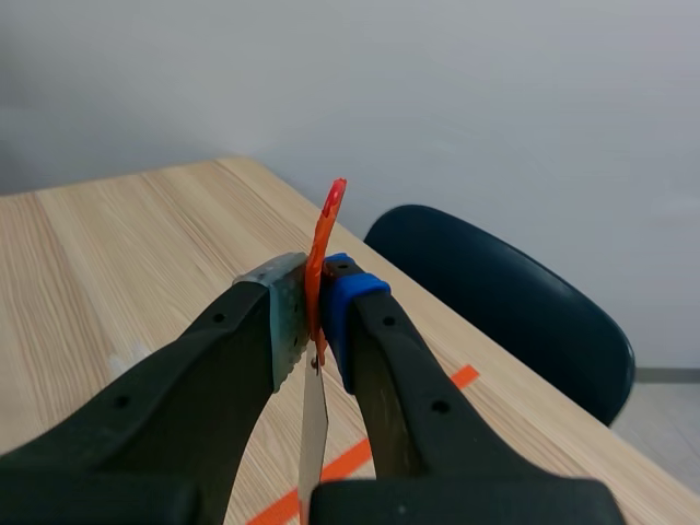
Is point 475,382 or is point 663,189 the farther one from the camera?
Point 663,189.
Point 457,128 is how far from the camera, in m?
0.914 metres.
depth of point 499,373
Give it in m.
0.532 metres.
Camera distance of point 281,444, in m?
0.418 metres.
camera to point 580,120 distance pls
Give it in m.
0.924 metres.
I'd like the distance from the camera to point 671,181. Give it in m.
1.039 metres.
